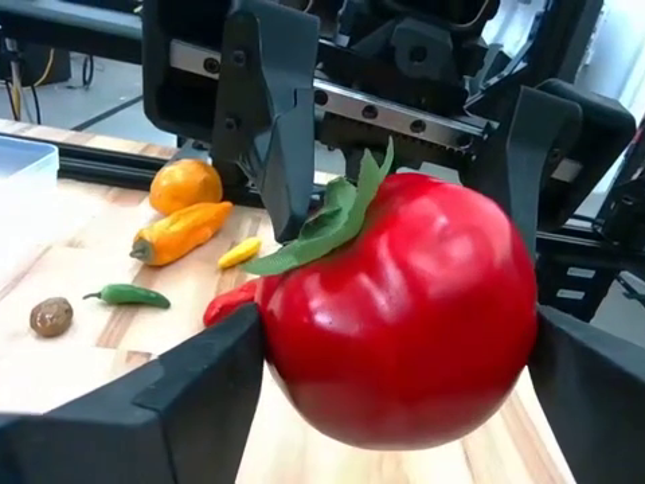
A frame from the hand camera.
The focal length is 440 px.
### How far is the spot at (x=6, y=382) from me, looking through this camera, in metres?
Approx. 0.288 m.

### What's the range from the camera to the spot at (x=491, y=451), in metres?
Approx. 0.292 m.

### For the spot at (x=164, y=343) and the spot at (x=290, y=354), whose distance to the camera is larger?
The spot at (x=164, y=343).

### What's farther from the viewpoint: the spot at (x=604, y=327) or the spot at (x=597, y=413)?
The spot at (x=604, y=327).

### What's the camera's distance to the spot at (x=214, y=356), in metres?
Approx. 0.078 m.

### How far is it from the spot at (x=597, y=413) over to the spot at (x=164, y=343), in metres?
Approx. 0.318 m.

